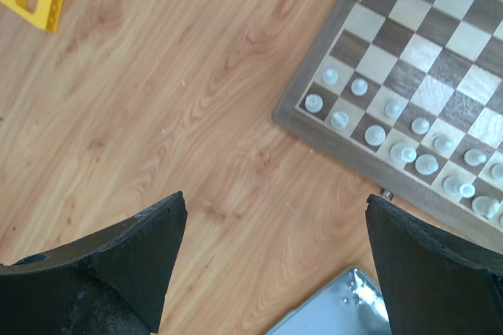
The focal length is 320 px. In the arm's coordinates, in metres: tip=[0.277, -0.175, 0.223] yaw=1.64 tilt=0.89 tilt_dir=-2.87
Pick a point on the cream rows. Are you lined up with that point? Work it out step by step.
Cream rows: pixel (401, 141)
Where the gripper would land if it went straight down: (320, 175)
Offset right in the image ≈ 0.083 m
Offset up in the image ≈ 0.036 m
Image right, in the arm's axes = (cos(yaw), sin(yaw)) = (cos(1.64), sin(1.64)) = (-0.069, 0.998)
Image up, in the arm's axes = (-sin(yaw), cos(yaw)) = (-0.998, -0.069)
Move = offset right × image right + offset up × image up = 0.083 × (-0.069, 0.998) + 0.036 × (-0.998, -0.069) = (-0.042, 0.080) m
New position = tip + move = (0.277, -0.175) + (-0.042, 0.080) = (0.235, -0.095) m
Length of the move = √((-0.042)² + 0.080²) = 0.090 m
Lined up (within 0.02 m)? 0.090 ≥ 0.02, so no
